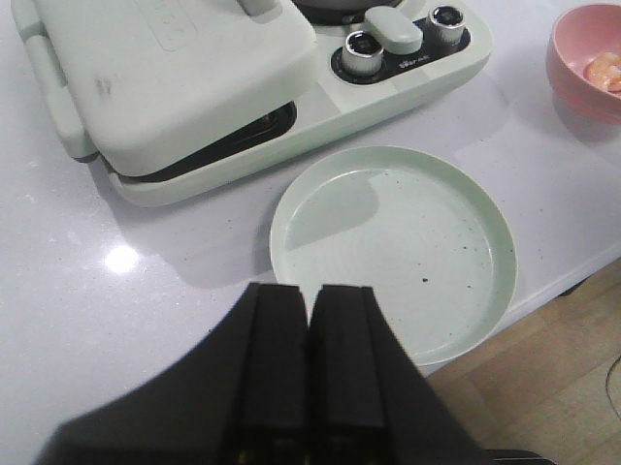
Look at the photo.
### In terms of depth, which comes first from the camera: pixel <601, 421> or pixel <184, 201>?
pixel <184, 201>

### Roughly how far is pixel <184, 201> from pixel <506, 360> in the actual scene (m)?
1.001

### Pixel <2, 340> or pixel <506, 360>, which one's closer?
pixel <2, 340>

